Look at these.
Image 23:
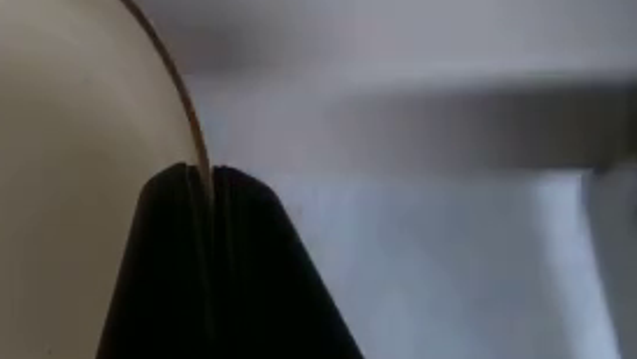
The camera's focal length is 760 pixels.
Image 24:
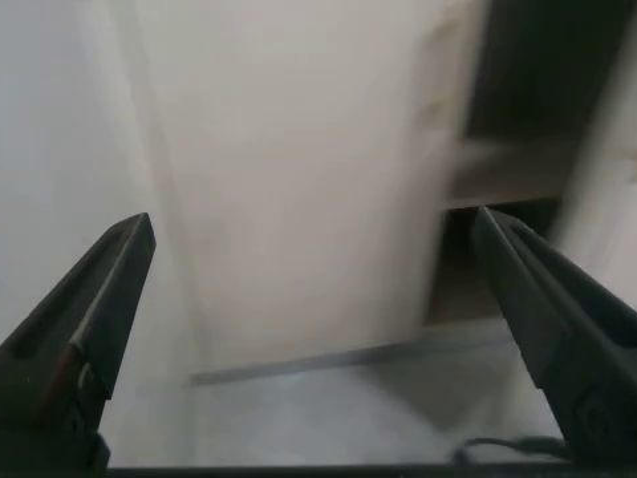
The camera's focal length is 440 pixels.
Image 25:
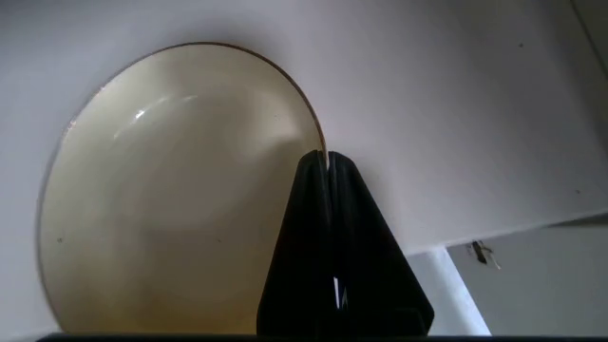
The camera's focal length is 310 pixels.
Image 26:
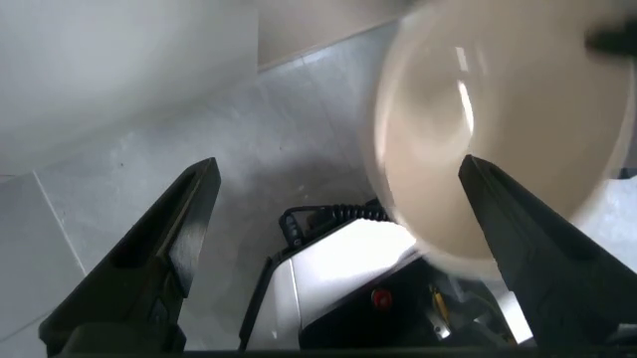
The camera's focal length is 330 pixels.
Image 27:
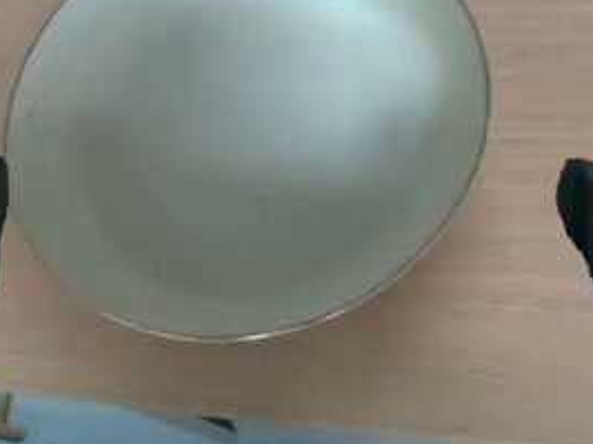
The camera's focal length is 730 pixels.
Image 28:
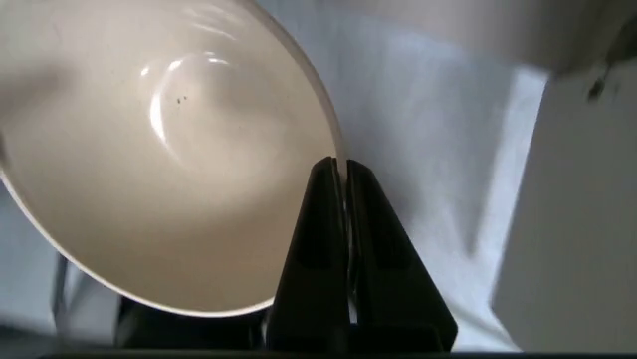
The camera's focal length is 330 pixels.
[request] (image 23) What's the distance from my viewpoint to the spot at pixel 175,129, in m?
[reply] The depth is 0.13 m.
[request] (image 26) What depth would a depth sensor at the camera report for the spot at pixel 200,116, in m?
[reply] Estimated at 0.63 m.
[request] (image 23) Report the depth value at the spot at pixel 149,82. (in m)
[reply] Depth: 0.14 m.
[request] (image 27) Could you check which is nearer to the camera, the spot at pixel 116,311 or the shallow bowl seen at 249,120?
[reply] I'd say the spot at pixel 116,311.
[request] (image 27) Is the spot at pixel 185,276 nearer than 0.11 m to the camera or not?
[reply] no
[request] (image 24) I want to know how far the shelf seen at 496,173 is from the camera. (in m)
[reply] That's 0.66 m.
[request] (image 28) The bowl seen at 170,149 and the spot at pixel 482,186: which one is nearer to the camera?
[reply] Pretty sure it's the bowl seen at 170,149.
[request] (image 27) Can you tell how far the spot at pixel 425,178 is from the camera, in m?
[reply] About 0.23 m from the camera.
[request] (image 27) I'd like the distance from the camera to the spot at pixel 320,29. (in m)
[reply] Maybe 0.25 m.
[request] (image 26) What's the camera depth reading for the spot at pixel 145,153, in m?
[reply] Close to 0.61 m.
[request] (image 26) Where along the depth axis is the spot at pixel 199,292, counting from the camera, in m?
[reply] 0.64 m from the camera.
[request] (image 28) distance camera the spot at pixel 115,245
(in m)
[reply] I'd say 0.18 m.
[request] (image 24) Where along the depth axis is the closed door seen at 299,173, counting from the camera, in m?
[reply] The camera is 0.58 m from the closed door seen at 299,173.
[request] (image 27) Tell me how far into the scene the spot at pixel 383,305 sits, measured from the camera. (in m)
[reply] Roughly 0.22 m.
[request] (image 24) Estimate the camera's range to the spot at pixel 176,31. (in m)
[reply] I'd say 0.42 m.
